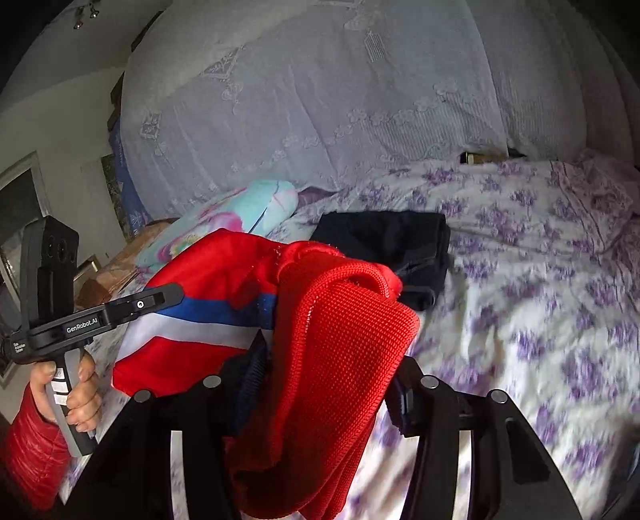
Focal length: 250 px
how far is it the spot at pixel x=326, y=384 to the spot at pixel x=201, y=190
Measure in centimeters. A rough figure will do.
I'd say 100cm.
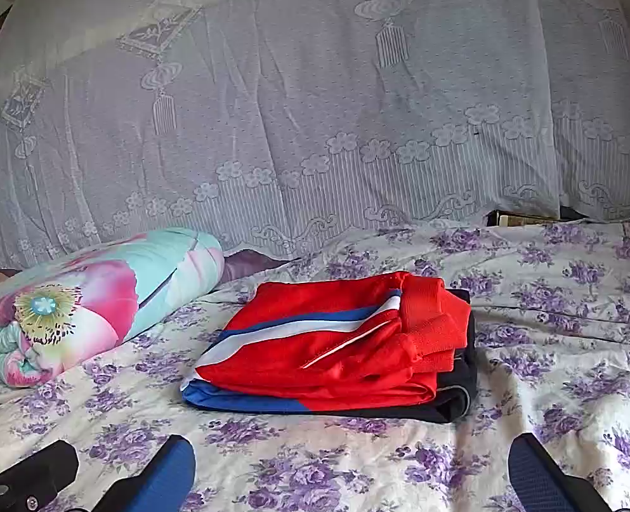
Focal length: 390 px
how far is it the spot at pixel x=511, y=319 to the spot at pixel x=519, y=96
Measure in centimeters. A rough figure will do.
I'd say 34cm.
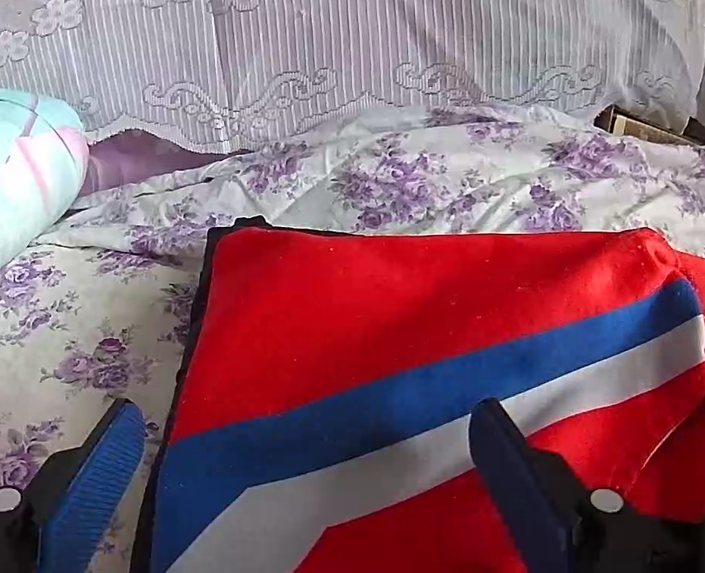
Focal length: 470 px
how far is it the spot at pixel x=312, y=449 to the spot at pixel x=24, y=273
Measure in centimeters. A rough figure will do.
I'd say 26cm.
